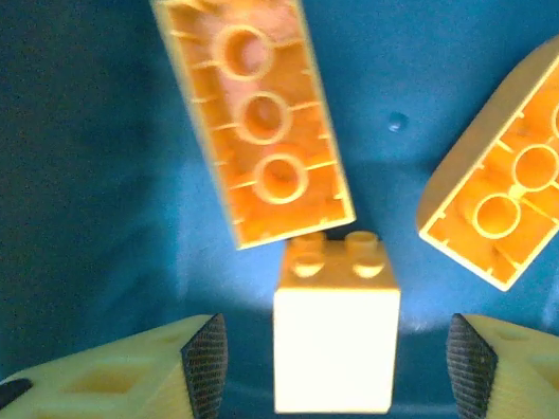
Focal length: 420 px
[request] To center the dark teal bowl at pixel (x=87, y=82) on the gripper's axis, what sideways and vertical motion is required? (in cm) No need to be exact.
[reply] 5 left / 5 up
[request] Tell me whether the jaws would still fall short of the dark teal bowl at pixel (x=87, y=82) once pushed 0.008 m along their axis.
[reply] Yes
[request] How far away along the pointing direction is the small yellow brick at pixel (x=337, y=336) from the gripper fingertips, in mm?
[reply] 11
